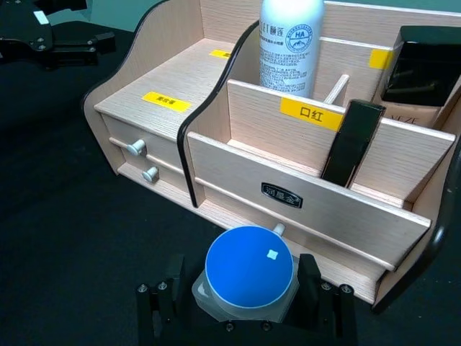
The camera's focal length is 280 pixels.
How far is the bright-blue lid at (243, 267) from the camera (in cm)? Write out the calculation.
Real size ≈ 5.2 cm
Opposite edges: (205, 267), (292, 267)
Size in pixels = 292 − 205 = 87 px
Distance from the camera = focal length × real size ÷ size in pixels = 280 × 5.2 ÷ 87 = 16.7 cm
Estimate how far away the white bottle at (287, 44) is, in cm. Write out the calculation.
Real size ≈ 4.2 cm
Opposite edges: (260, 41), (318, 49)
Size in pixels = √((318 − 260)² + (49 − 41)²) = 59 px
Distance from the camera = focal length × real size ÷ size in pixels = 280 × 4.2 ÷ 59 = 19.9 cm
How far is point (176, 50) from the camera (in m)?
0.319
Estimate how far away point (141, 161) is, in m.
0.285
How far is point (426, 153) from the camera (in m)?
0.174
